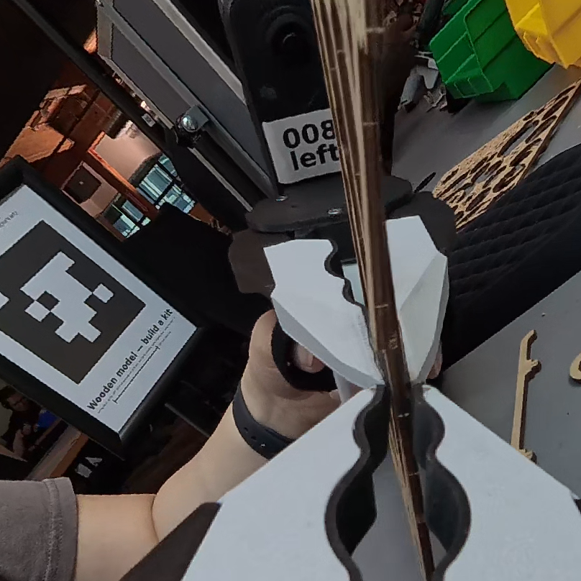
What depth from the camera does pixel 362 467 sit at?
0.10 meters

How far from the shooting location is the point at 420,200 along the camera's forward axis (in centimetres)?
25.7

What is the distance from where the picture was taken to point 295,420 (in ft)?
1.02

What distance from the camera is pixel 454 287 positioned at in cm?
32.9

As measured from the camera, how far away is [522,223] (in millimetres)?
322

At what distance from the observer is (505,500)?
85 mm

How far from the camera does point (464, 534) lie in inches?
3.12

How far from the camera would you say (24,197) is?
83.9 centimetres
